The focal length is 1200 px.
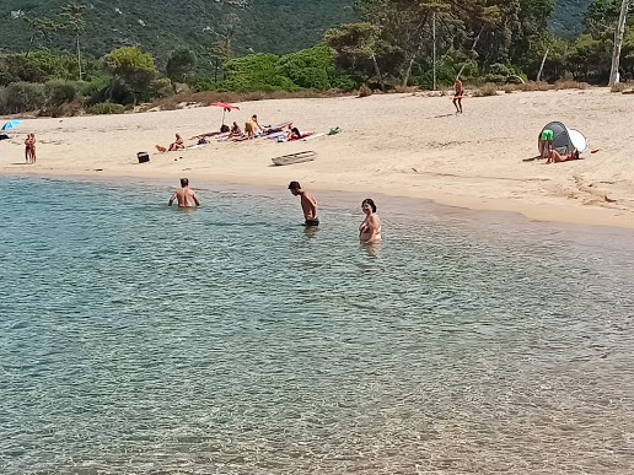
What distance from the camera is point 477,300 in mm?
14156

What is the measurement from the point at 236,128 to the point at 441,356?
91.1 feet

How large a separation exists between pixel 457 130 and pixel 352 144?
3.07 m

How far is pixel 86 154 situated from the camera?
134 feet

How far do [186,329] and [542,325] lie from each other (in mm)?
3841

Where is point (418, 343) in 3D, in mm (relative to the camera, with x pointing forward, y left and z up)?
(11908, -1016, -1055)

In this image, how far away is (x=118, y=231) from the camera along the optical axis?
2250 centimetres

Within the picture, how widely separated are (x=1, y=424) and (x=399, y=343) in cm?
412

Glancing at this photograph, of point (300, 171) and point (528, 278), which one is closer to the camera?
point (528, 278)

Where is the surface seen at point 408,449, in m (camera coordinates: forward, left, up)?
(8.33, -0.64, -1.49)

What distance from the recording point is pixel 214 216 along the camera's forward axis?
24397 millimetres

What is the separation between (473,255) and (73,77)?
55.0 m

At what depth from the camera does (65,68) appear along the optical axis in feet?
244

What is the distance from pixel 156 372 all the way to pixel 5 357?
1.79 m

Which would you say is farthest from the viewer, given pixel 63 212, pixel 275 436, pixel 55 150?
pixel 55 150

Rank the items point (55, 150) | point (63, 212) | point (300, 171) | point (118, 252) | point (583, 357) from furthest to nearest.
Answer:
1. point (55, 150)
2. point (300, 171)
3. point (63, 212)
4. point (118, 252)
5. point (583, 357)

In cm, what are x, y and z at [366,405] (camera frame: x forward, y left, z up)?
(958, -40, -135)

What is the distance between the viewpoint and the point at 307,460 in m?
8.19

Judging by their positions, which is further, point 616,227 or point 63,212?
point 63,212

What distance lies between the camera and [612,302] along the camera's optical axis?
534 inches

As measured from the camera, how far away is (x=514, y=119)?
35.0 m

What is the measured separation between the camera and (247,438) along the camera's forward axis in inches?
347
